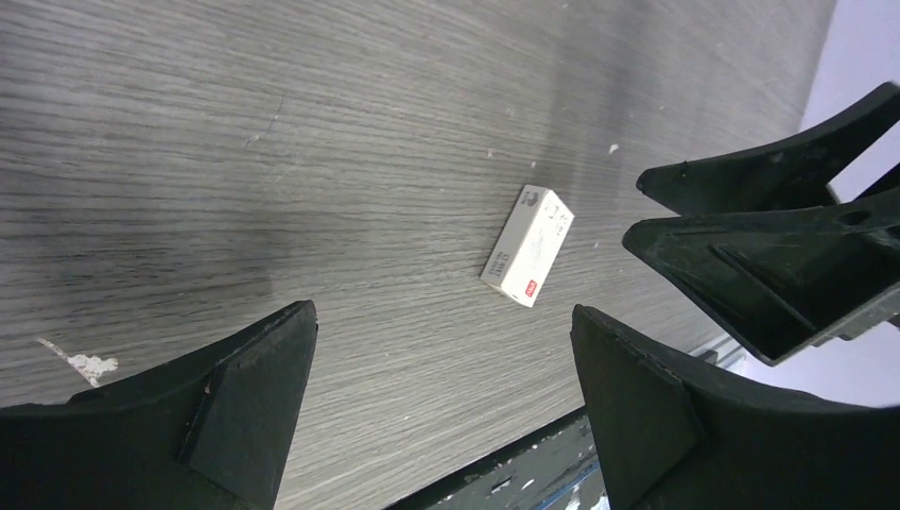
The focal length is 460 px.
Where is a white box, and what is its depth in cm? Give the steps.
Position in the image: (530, 243)
Edge pixels: (505, 294), (553, 192)
Apparent size = √((553 − 505)² + (294 − 192)²) = 113 px
Physical size ≈ 5.6 cm
Distance = focal length × physical size ÷ apparent size = 460 × 5.6 ÷ 113 = 22.8 cm
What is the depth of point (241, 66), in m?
0.132
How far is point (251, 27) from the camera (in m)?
0.131
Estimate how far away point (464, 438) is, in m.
0.254
